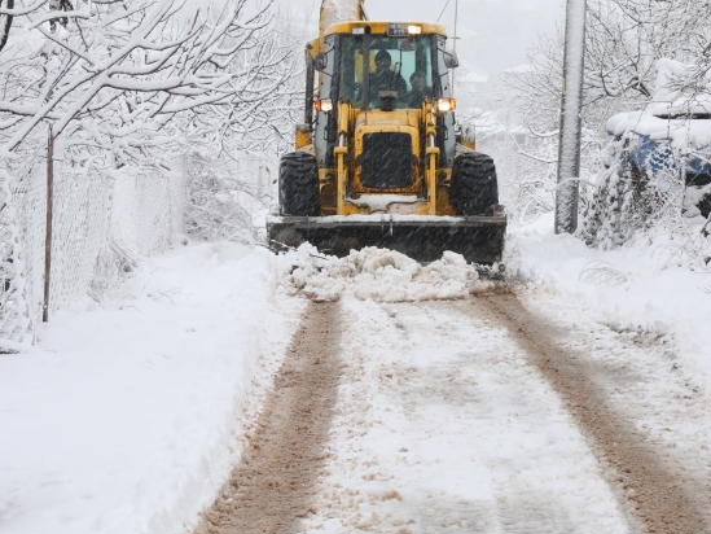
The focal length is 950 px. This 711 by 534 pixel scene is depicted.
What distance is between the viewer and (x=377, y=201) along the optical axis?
13057 millimetres

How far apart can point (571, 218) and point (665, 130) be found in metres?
2.59

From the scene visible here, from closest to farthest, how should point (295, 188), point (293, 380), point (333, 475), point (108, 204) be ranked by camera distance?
point (333, 475)
point (293, 380)
point (108, 204)
point (295, 188)

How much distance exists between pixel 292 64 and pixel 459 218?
454 inches

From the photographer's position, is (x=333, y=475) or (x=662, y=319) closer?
(x=333, y=475)

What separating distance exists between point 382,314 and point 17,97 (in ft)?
13.2

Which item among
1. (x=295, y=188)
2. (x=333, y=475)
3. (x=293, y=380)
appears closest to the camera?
(x=333, y=475)

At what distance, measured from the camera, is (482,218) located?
12.1 meters

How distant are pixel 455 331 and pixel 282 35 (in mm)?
27891

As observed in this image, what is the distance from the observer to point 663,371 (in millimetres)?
7240

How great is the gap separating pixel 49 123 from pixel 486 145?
49408 millimetres

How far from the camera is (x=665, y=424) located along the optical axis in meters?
5.98

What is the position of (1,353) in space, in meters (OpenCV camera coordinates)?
(-2.63, 0.64, 7.23)

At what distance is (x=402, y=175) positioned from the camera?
13.0 m

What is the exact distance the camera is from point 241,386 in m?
6.66

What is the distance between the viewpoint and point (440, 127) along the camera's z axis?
13334 mm

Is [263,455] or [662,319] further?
[662,319]

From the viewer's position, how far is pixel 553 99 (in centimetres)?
2784

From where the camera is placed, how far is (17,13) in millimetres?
5832

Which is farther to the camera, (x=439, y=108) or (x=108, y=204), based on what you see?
(x=439, y=108)

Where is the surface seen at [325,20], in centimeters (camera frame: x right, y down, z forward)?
(-47, -394, 1512)

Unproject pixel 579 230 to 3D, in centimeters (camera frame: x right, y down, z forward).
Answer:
(350, -58, 1470)

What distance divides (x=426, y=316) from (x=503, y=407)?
330cm
